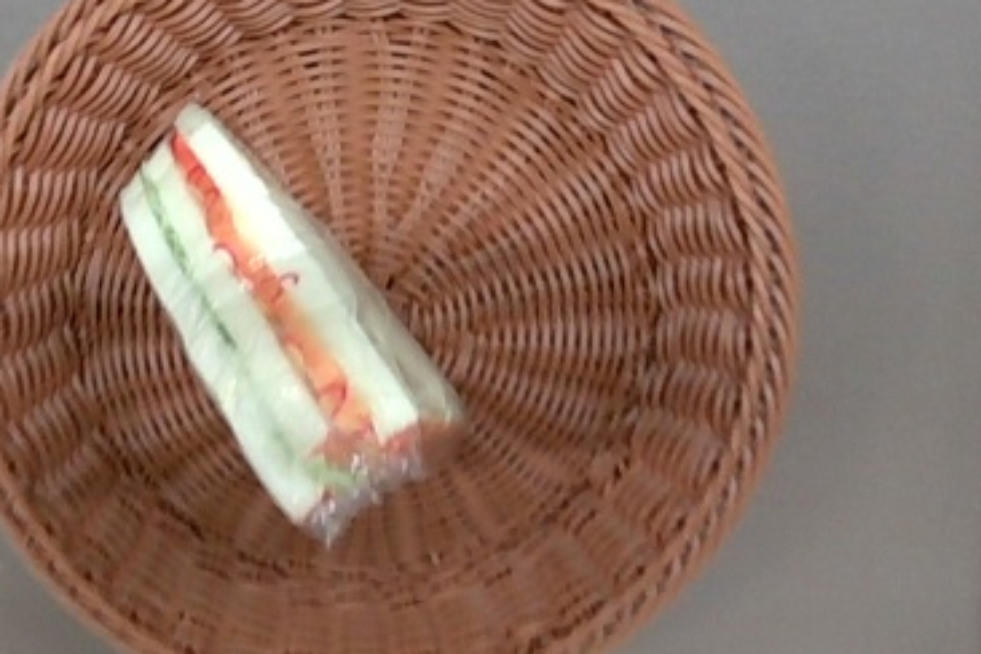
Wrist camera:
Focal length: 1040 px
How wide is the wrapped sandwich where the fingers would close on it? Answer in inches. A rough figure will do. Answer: 2
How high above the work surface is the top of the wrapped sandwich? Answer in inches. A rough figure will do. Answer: 5
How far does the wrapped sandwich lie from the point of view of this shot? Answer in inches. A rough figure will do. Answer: 11
